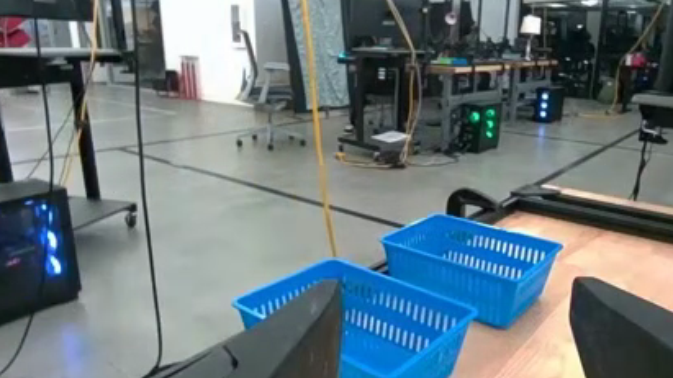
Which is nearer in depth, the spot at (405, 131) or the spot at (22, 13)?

the spot at (22, 13)

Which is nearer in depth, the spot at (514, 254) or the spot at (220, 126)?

the spot at (514, 254)

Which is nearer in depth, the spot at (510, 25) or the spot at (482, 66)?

the spot at (482, 66)

